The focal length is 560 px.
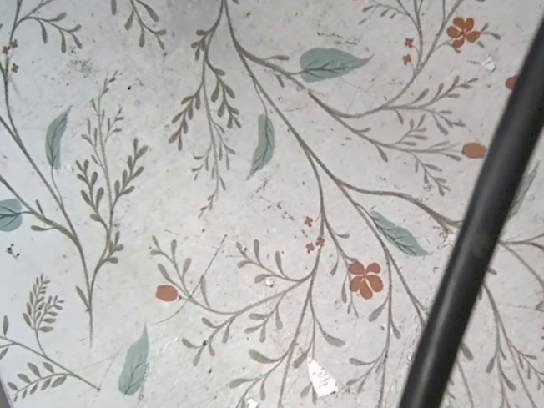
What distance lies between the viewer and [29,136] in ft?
0.997

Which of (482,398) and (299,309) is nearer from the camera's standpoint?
(482,398)

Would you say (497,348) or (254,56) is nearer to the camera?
(497,348)

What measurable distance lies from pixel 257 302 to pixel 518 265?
0.367ft

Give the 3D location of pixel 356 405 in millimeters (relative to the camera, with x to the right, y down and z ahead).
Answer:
(36, 79, 227)

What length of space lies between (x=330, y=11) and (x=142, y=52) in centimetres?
9.1

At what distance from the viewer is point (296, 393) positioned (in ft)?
0.779

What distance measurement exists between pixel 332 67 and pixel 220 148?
0.197ft

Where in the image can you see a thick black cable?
(488, 201)

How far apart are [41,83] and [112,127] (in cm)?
4.5

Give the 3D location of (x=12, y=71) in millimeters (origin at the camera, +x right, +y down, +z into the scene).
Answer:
(-121, -58, 312)

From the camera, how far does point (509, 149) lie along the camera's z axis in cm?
7.5

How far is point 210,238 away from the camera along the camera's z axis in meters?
0.261

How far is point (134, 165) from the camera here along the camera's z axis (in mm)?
280

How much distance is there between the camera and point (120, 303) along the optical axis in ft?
0.901

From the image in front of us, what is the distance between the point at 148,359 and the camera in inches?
10.46

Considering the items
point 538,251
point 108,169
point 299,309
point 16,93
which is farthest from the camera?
point 16,93

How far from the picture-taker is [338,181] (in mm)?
241
